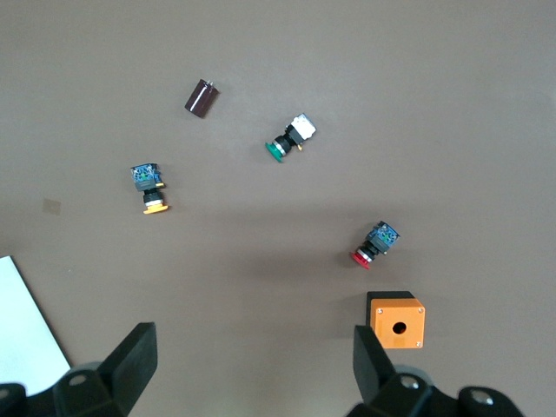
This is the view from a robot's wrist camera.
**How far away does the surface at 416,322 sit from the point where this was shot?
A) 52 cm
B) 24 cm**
A

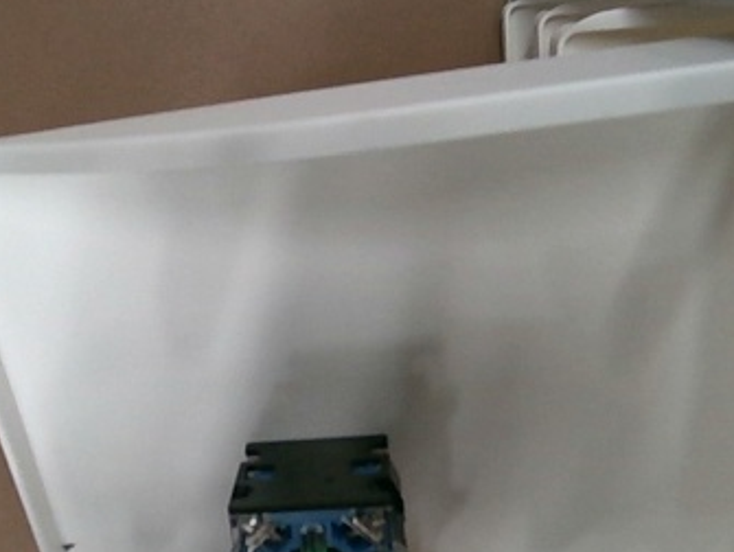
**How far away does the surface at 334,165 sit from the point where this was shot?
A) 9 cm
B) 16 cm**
B

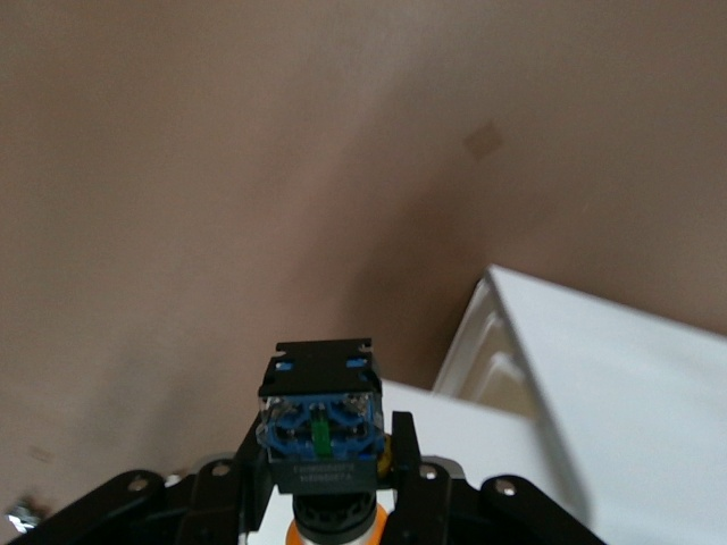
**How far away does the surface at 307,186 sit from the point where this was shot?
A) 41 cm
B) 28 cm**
A

